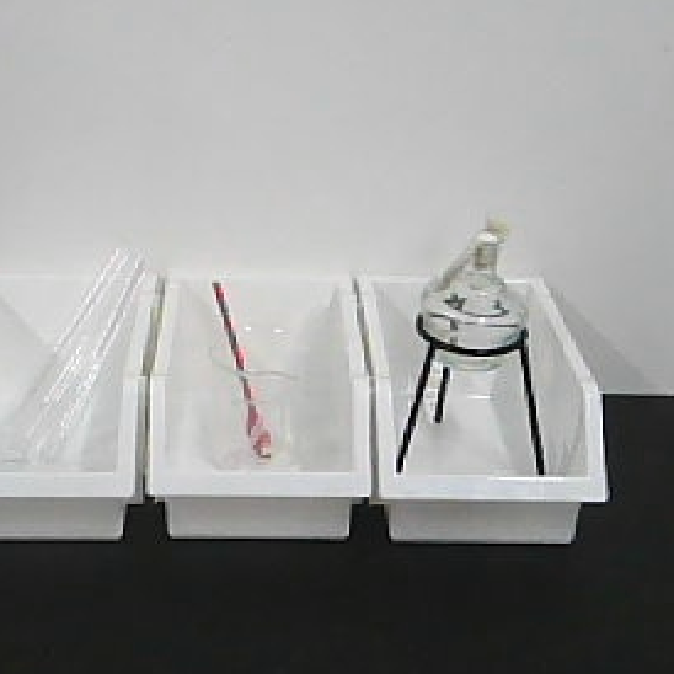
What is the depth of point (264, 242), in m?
1.002
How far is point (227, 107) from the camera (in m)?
0.954
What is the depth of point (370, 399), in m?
0.841
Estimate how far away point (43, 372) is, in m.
1.018
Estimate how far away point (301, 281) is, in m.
1.008
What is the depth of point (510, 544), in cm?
85.7
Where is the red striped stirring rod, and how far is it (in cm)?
(261, 439), 96.3 cm
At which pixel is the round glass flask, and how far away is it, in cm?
(473, 318), 91.5 cm
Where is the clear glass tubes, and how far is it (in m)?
(82, 365), 0.995 m
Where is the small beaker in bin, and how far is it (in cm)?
(232, 444), 97.1 cm
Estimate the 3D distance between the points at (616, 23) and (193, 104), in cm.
33.1
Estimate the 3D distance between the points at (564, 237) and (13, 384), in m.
0.478
